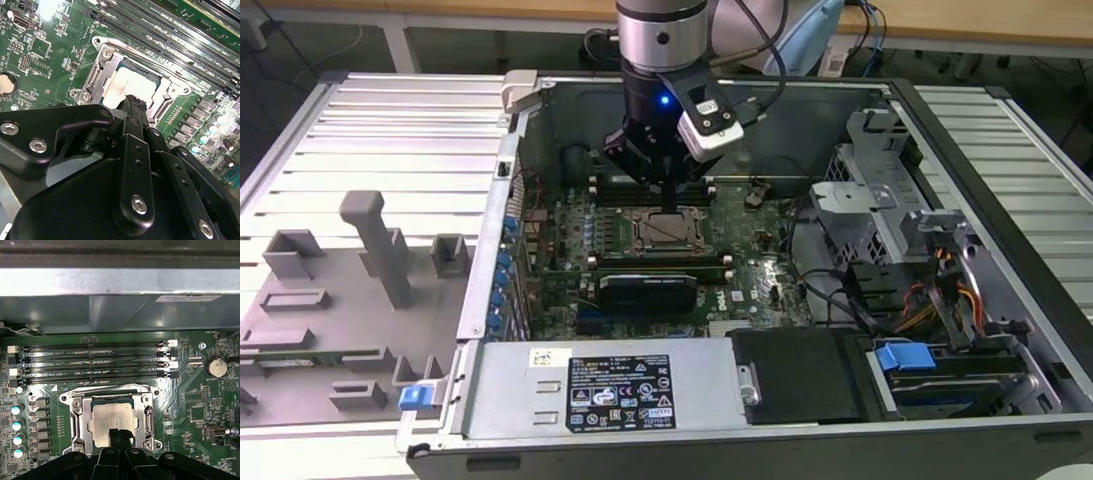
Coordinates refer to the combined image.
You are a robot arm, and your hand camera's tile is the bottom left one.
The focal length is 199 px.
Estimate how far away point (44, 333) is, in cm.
19.4
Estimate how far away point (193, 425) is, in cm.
21.1
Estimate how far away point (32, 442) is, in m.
0.194
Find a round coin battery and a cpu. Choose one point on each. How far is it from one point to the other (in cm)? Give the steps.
Round coin battery: at (216, 367), depth ≈ 20.6 cm
Cpu: at (113, 421), depth ≈ 19.4 cm
Gap across the image ≈ 12.0 cm
Depth gap = 20.6 − 19.4 = 1.2 cm
Straight-line distance = √(gap across the image² + depth gap²) = √(12.0² + 1.2²) = 12.1 cm
